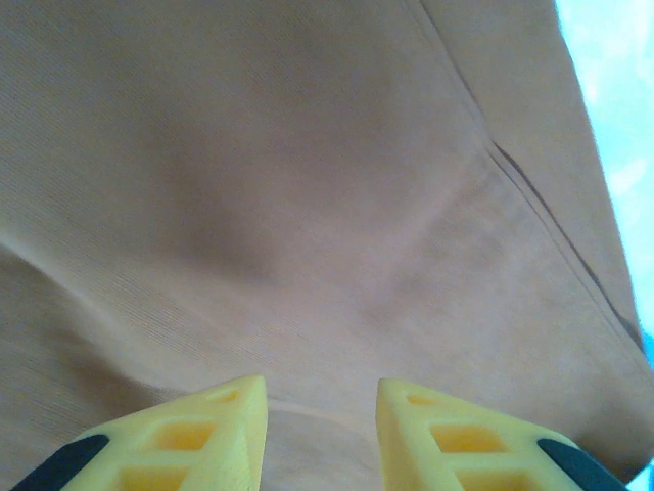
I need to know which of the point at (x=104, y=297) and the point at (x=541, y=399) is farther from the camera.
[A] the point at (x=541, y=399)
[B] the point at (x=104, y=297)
A

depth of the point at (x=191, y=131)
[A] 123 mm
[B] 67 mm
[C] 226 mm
A

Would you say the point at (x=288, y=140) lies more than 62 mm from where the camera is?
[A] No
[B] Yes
B

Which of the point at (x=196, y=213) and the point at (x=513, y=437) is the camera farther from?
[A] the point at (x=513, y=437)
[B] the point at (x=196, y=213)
B

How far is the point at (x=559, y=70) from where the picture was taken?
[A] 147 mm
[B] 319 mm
A

